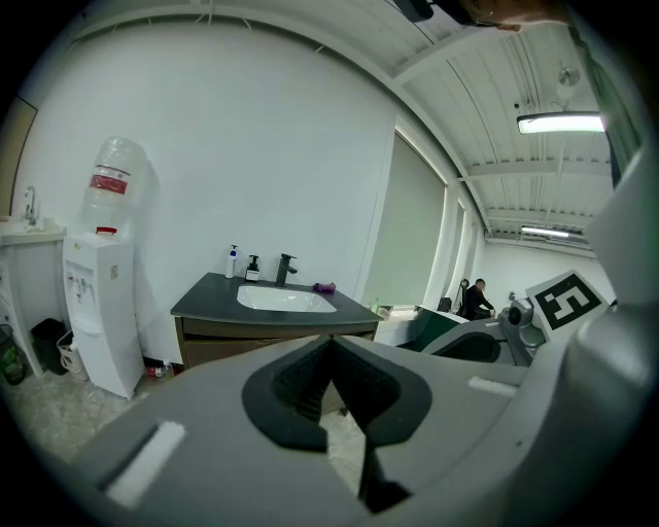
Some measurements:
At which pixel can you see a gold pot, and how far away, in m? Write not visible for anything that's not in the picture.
not visible
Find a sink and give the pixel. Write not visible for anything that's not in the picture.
[285, 300]
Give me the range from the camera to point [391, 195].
Roughly 1.483m from the viewpoint.
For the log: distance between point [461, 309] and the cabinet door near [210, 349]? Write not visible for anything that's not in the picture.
~3.908m
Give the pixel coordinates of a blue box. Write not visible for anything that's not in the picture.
not visible
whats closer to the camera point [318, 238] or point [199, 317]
Point [199, 317] is nearer the lens.
